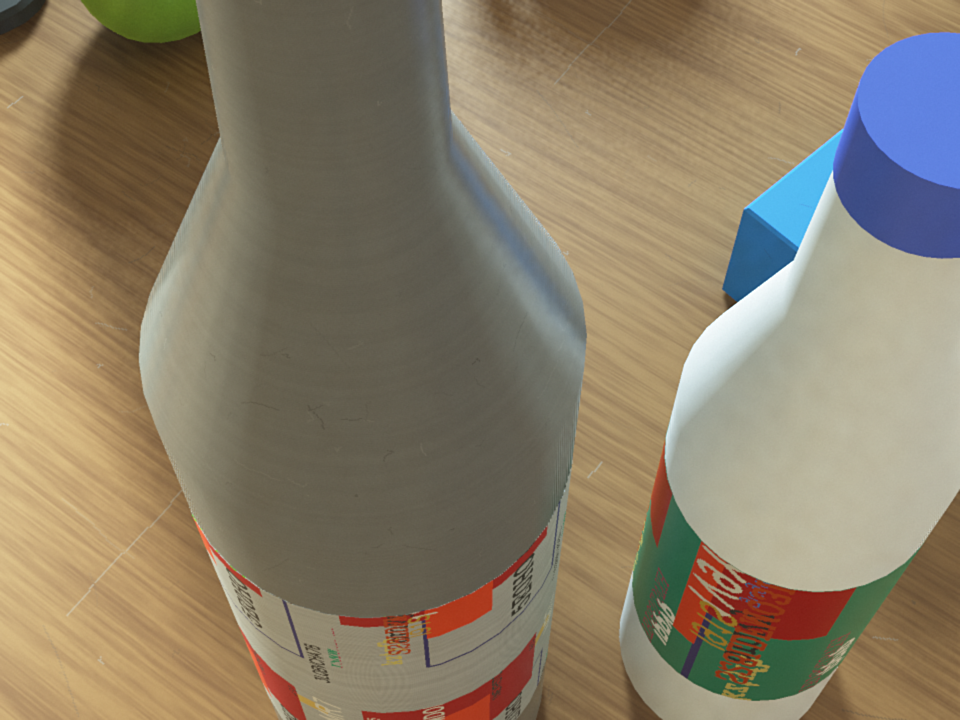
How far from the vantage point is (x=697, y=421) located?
279 mm

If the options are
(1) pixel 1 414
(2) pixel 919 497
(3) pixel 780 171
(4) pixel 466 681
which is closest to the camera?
(2) pixel 919 497

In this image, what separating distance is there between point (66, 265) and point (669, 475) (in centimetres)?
25.3

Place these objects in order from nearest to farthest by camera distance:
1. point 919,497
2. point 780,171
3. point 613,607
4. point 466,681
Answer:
point 919,497
point 466,681
point 613,607
point 780,171

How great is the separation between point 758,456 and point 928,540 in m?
0.18

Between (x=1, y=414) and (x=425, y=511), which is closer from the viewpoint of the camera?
(x=425, y=511)

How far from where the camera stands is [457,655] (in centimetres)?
28.0

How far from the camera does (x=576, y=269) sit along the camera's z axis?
1.545 ft

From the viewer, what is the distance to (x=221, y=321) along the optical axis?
0.20 m

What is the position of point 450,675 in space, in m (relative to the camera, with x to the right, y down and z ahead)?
(-0.006, 0.064, 0.288)

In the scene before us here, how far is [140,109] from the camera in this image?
1.660ft

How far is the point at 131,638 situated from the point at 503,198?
0.24 meters

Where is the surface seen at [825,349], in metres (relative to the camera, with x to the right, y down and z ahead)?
(0.060, -0.002, 0.243)

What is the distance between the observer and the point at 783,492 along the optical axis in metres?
0.27

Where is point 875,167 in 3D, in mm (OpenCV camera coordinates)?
(58, -28, 206)

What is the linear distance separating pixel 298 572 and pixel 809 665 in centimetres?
15.1

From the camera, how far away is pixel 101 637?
406 millimetres

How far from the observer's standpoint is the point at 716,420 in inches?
10.74

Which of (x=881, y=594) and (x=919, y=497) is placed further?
(x=881, y=594)

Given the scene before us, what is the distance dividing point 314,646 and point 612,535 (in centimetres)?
16.8

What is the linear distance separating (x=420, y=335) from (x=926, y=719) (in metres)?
0.26

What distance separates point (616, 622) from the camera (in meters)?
0.41
